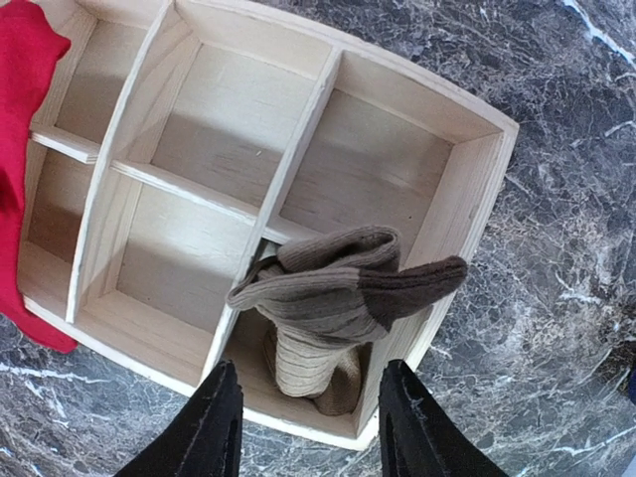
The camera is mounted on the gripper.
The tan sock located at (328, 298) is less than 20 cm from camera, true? Yes
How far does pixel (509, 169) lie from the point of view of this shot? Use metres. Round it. 0.17 m
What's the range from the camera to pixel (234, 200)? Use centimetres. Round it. 16 cm
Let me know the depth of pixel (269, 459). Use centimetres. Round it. 20 cm
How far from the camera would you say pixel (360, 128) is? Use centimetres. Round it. 16 cm
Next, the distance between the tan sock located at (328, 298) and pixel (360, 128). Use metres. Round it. 0.10 m
